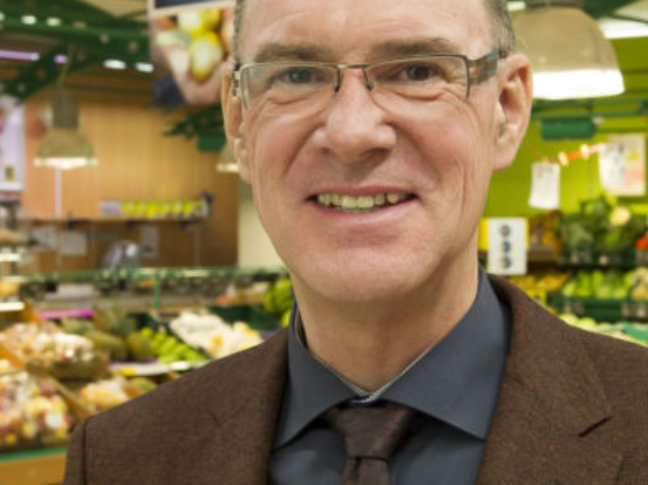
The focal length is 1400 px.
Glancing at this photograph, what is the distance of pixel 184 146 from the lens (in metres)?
18.0

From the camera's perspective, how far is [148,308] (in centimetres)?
918

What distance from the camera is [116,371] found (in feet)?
25.6

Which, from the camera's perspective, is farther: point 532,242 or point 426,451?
point 532,242

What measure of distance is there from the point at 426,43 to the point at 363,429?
34cm

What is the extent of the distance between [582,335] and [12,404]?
18.8 feet

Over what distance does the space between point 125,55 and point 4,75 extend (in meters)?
4.50

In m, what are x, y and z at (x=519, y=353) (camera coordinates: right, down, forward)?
(0.18, 0.10, 1.25)

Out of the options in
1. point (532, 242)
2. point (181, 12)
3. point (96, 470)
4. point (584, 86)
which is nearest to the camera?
point (96, 470)

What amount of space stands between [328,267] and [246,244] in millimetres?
15519

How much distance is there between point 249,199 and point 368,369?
599 inches

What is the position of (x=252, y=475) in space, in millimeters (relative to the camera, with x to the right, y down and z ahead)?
(-64, 210, 1269)

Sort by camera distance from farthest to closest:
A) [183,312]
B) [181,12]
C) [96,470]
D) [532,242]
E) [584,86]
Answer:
[532,242]
[183,312]
[181,12]
[584,86]
[96,470]

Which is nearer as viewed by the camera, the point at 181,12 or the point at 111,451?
the point at 111,451

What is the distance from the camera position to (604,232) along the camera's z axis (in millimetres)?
13363

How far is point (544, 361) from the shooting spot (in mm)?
1244

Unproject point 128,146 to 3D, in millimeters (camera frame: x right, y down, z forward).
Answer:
(-2346, -1156, 17519)

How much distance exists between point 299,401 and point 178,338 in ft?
24.4

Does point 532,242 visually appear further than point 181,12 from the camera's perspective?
Yes

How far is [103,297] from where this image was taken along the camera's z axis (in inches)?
361

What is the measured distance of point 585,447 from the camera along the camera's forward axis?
3.84ft

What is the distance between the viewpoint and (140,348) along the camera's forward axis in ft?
26.8

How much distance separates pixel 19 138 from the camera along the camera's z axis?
52.2ft
